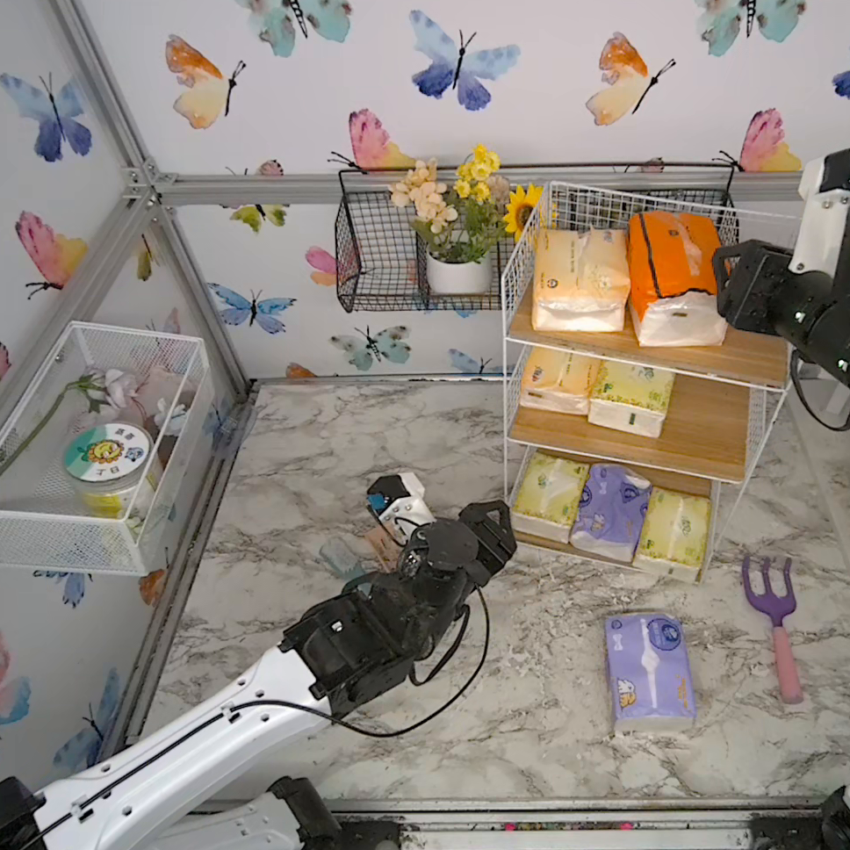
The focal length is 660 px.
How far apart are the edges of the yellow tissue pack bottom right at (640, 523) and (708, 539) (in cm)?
10.1
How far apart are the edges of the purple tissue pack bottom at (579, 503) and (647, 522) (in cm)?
10.6
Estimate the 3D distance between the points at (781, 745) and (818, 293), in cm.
60.7
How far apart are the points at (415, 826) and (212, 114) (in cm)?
94.4
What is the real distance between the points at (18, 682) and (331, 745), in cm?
35.4
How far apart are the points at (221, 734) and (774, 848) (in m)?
0.627
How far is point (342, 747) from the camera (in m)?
0.833
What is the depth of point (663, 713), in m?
0.802
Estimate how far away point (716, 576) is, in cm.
98.1
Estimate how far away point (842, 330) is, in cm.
46.4
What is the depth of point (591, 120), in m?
0.908
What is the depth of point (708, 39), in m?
0.831
